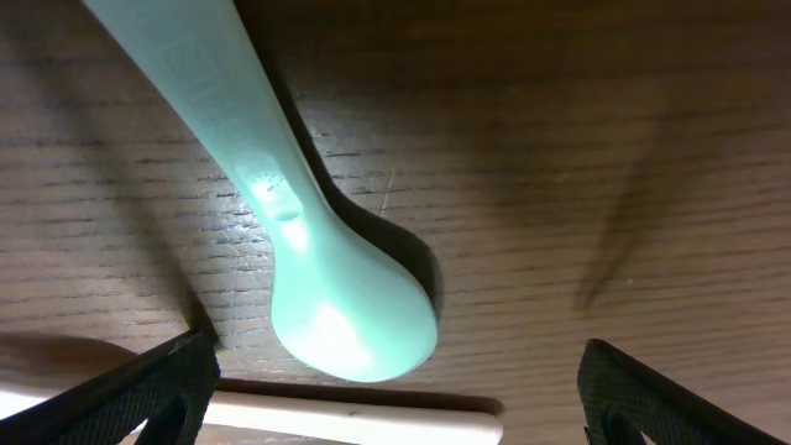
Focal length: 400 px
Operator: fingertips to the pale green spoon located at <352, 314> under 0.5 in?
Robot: no
